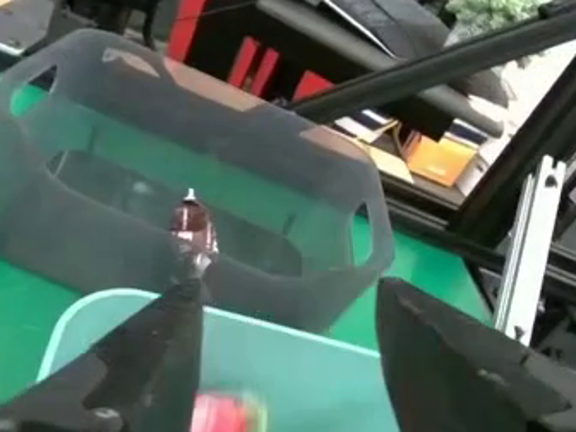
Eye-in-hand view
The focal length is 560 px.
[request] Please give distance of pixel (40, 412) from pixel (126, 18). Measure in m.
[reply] Best guess: 0.39 m.
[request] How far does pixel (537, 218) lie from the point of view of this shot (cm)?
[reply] Around 43 cm.
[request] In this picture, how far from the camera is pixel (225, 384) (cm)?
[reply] Its depth is about 23 cm.
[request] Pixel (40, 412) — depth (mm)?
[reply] Roughly 54 mm.
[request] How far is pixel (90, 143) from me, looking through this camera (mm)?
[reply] Looks like 356 mm.
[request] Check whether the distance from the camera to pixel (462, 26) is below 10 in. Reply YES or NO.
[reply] NO.
